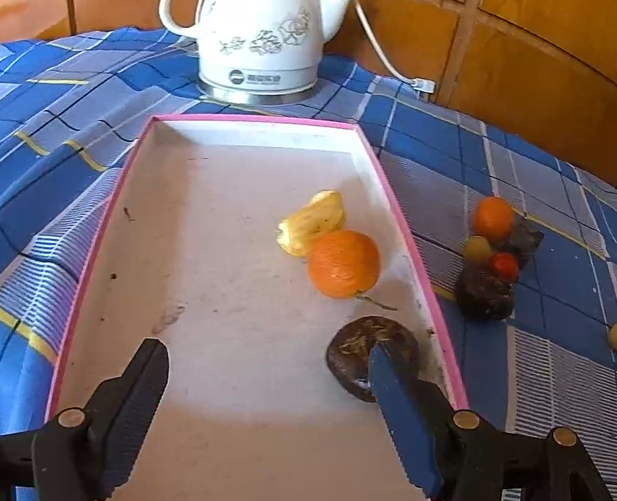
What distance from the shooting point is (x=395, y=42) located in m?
0.470

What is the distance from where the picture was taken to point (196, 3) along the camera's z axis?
498 millimetres

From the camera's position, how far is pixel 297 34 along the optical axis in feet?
1.099

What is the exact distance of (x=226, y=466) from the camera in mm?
139

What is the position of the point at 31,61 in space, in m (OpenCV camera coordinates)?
(-0.486, -0.346, 0.450)

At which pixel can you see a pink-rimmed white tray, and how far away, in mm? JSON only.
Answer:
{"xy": [397, 222], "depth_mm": 232}

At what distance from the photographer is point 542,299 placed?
0.257 m

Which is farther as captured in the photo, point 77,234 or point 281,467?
point 77,234

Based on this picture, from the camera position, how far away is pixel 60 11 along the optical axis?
1.742 feet

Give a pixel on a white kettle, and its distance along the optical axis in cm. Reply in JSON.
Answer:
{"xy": [262, 30], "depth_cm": 32.2}

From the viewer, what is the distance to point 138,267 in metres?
0.205

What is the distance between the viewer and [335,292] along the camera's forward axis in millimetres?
197

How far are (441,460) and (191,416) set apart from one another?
124 mm

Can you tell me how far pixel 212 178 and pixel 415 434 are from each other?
24.3 cm

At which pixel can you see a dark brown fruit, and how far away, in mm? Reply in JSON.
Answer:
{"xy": [360, 357], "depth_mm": 164}

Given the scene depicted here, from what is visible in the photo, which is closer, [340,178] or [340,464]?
[340,464]

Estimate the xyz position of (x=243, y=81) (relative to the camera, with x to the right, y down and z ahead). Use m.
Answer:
(-0.068, -0.184, 0.363)

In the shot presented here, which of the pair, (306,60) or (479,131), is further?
(479,131)

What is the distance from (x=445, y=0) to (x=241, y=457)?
1.867 feet

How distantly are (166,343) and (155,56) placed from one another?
43.1 cm
